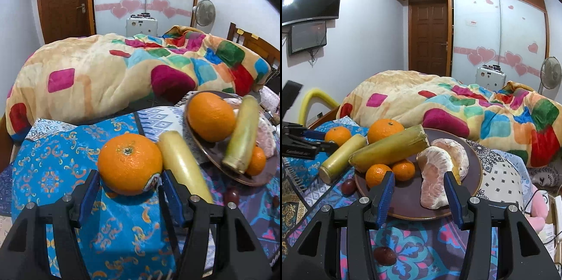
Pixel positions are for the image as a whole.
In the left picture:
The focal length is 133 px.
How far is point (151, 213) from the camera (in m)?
0.118
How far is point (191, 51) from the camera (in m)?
0.461
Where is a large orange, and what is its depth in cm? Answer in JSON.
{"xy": [129, 163], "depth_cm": 10.7}
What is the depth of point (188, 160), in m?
0.122
